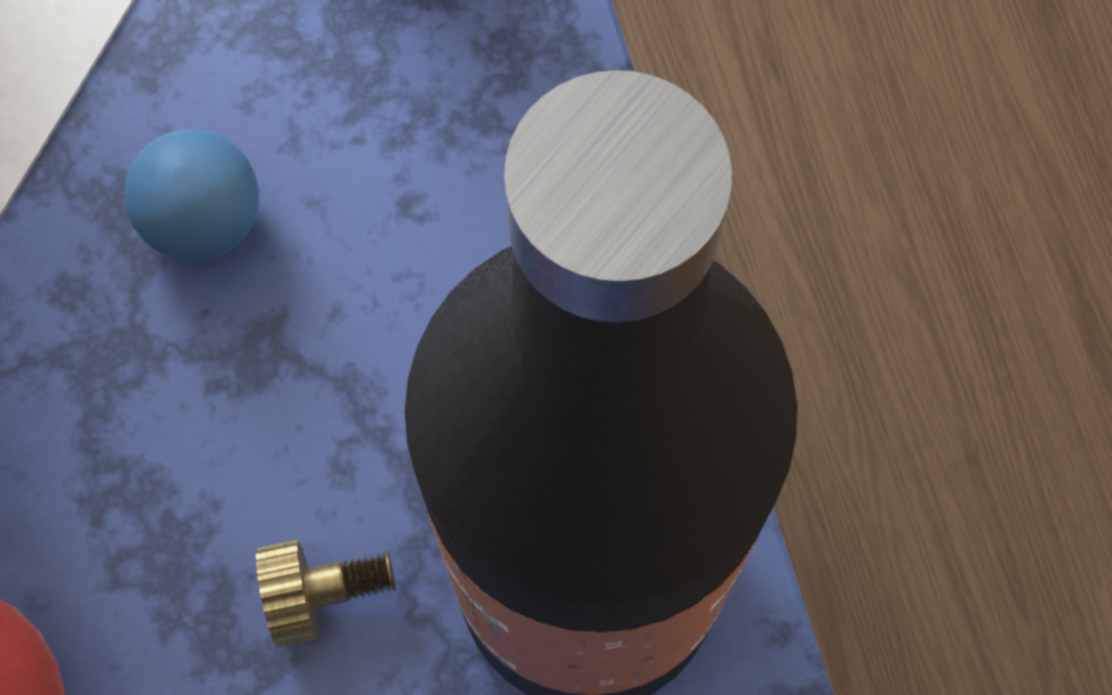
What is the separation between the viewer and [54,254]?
0.553 metres

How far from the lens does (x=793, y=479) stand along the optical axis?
1306mm

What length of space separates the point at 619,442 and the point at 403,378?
0.251 meters

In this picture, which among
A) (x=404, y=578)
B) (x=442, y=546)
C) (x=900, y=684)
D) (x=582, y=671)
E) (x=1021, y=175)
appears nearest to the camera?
(x=442, y=546)

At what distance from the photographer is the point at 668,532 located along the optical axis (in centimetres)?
31.9

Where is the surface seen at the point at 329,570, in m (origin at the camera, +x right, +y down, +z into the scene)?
(-0.064, 0.063, 0.503)

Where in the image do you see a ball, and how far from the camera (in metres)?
(191, 195), 0.518 metres

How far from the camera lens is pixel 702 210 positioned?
233mm

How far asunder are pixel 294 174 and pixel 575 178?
1.111 feet

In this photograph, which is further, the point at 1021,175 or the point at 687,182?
the point at 1021,175

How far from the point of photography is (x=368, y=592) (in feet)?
1.662

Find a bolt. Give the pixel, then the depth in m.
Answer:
[311,588], 0.501 m

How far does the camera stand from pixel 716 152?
23.6 centimetres

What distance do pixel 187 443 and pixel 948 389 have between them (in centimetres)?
88.8

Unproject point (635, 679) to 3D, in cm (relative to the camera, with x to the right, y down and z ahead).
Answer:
(2.0, 8.5, 45.6)

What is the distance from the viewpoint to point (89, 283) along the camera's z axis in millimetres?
550

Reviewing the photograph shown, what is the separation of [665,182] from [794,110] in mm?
1185

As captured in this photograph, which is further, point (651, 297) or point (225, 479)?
point (225, 479)

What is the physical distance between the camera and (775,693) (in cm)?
51.2
